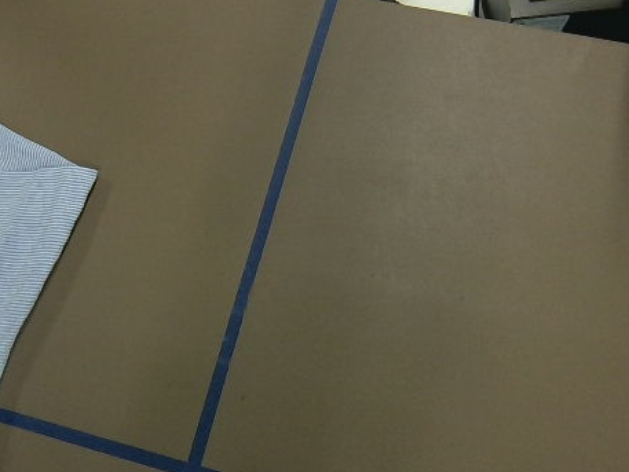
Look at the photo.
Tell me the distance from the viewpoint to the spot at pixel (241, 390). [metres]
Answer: around 0.45 metres
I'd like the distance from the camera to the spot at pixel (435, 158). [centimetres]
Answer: around 50 centimetres
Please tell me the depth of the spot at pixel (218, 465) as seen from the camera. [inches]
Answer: around 17 inches
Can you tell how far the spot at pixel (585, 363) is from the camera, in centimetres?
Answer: around 45 centimetres
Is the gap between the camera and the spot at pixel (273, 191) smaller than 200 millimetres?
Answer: no
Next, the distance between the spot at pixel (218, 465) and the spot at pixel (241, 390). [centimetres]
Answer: around 5 centimetres
